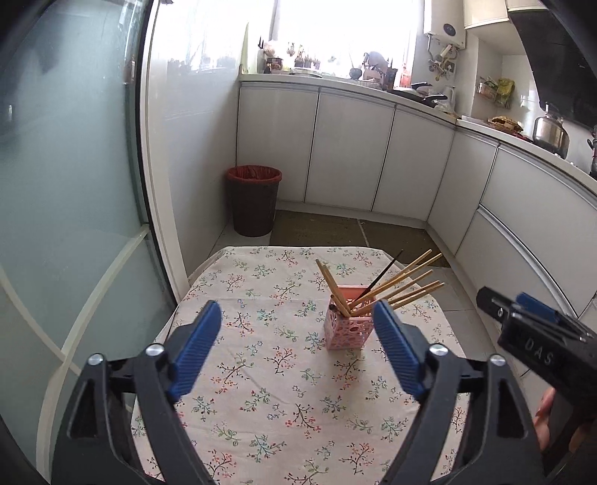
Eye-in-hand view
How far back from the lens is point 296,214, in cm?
Somewhere near 136 cm.
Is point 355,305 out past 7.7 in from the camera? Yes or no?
Yes
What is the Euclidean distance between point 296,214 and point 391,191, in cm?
About 58 cm, straight-line.
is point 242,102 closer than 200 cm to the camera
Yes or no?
Yes
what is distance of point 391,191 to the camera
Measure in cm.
125 cm.
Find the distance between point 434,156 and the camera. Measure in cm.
It's about 109 cm away.
